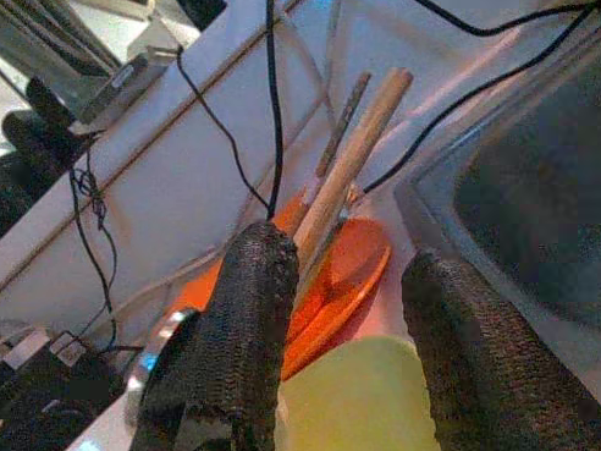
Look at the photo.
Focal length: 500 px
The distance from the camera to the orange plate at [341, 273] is 35 centimetres.
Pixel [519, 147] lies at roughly 39 centimetres from the camera.
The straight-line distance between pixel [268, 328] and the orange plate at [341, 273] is 28 centimetres.
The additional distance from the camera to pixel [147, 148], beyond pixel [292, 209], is 11 centimetres.
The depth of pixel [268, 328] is 7 centimetres.
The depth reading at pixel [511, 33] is 45 centimetres.
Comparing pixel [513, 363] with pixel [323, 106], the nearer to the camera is pixel [513, 363].
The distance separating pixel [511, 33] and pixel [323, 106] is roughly 18 centimetres.
